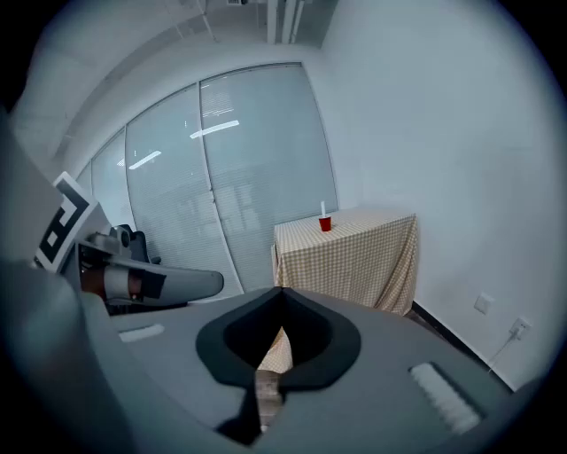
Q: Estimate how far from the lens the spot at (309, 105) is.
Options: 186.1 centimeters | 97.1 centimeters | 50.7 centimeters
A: 97.1 centimeters
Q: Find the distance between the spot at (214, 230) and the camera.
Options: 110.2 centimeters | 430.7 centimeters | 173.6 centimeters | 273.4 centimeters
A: 110.2 centimeters
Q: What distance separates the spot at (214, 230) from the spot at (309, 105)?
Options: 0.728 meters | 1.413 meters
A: 1.413 meters
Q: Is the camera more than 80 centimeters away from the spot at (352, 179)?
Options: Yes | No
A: Yes
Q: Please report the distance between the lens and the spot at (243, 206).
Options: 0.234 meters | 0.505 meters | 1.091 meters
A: 1.091 meters
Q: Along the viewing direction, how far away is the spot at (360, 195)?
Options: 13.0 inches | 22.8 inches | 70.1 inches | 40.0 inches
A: 40.0 inches
